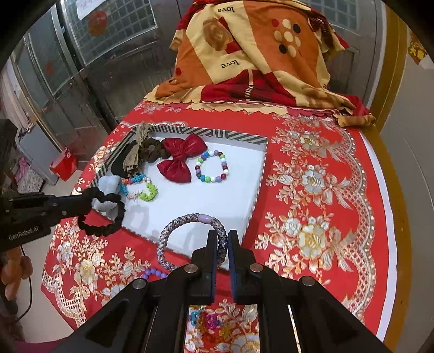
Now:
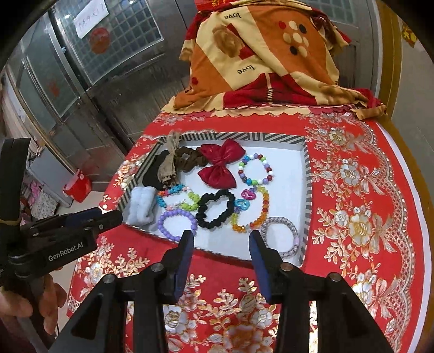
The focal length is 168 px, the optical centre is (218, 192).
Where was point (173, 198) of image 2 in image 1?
[134, 186]
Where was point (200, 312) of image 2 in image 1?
hidden
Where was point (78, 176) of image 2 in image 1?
[65, 154]
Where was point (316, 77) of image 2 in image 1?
[302, 78]
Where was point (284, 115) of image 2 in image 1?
[258, 114]
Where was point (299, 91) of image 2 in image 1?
[281, 90]
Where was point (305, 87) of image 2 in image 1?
[287, 87]
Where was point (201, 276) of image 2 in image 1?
[147, 262]
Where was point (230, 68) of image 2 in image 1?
[214, 62]
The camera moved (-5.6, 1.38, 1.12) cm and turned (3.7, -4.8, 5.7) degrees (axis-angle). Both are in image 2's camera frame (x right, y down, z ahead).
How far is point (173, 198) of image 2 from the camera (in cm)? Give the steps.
In image 1: (134, 186)
Lens distortion: too large to triangulate
Depth ~ 30.7 cm
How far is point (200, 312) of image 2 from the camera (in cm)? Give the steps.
In image 1: hidden, so can't triangulate
Depth ~ 18.6 cm
